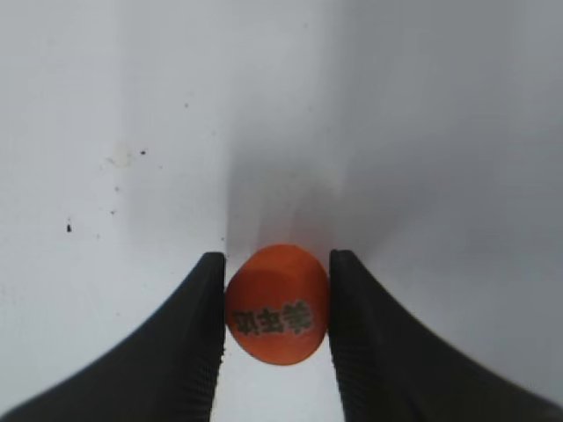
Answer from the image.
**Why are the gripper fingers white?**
They aren't; they're black.

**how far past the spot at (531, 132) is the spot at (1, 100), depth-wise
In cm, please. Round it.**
2cm

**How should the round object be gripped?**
Close the fingers gently and evenly on its opposite sides so it doesn't slip.

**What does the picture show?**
Two black gripper fingers are on either side of a round orange object with dark markings, above a pale surface with small dark specks.

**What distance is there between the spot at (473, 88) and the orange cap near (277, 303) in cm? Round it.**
7cm

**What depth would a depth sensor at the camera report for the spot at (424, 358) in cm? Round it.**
7cm

